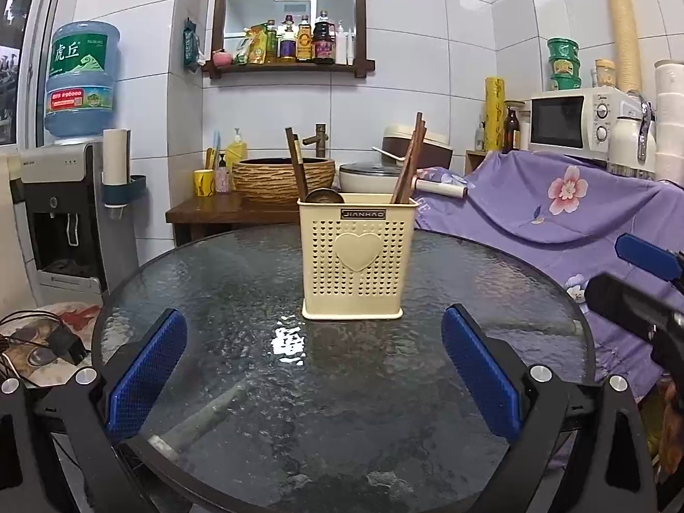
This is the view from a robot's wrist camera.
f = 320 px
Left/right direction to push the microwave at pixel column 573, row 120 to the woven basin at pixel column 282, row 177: left.
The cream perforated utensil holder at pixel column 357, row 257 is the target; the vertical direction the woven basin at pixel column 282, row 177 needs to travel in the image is down.
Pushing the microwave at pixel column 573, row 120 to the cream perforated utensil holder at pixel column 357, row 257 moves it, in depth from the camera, closer
